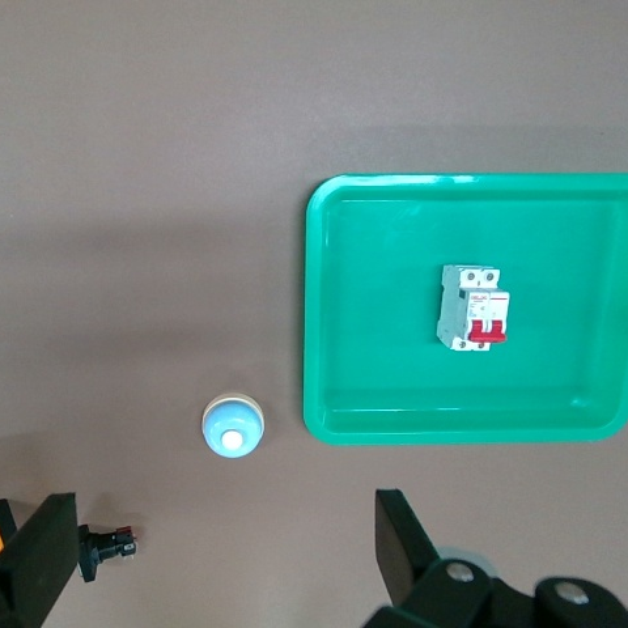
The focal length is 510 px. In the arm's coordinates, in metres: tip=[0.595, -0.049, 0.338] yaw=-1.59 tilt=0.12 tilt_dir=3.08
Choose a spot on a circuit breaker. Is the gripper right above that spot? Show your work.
Circuit breaker: pixel (471, 308)
Going straight down, the gripper lands at: (246, 294)
Error right in the picture ≈ 0.197 m
Error up in the picture ≈ -0.001 m
Picture right, in the arm's axes = (cos(yaw), sin(yaw)) = (cos(-1.59), sin(-1.59)) = (-0.019, -1.000)
Picture up, in the arm's axes = (-sin(yaw), cos(yaw)) = (1.000, -0.019)
Move = error right × picture right + error up × picture up = 0.197 × (-0.019, -1.000) + (-0.001) × (1.000, -0.019) = (-0.005, -0.197) m
New position = tip + move = (0.595, -0.049) + (-0.005, -0.197) = (0.590, -0.246) m
Distance to move = √((-0.005)² + (-0.197)²) = 0.197 m
Lined up (within 0.02 m)? 0.197 ≥ 0.02, so no
